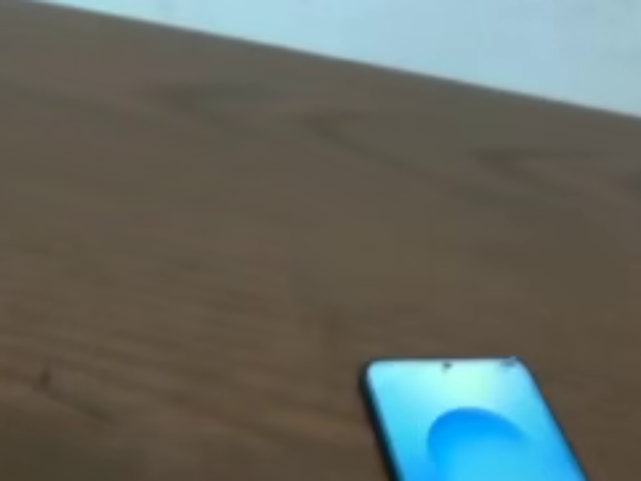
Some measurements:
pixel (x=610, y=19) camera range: 59.7cm
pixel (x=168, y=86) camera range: 52.2cm
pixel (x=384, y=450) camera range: 32.9cm
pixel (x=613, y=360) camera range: 40.6cm
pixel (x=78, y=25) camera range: 56.3cm
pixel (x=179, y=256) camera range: 39.6cm
